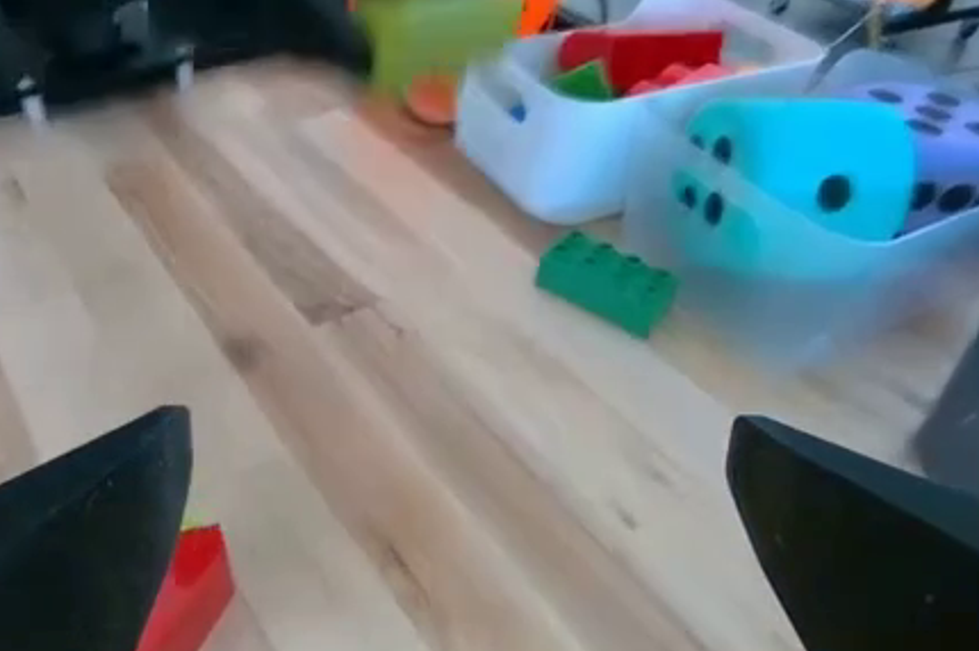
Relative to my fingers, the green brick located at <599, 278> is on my right.
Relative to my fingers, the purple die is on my right.
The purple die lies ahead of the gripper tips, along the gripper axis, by 10.2 inches.
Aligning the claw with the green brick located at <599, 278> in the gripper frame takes 3.5 inches to the right and 2.2 inches down.
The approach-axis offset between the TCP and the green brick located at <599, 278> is 9.9 inches.
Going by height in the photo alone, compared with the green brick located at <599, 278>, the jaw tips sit lower.
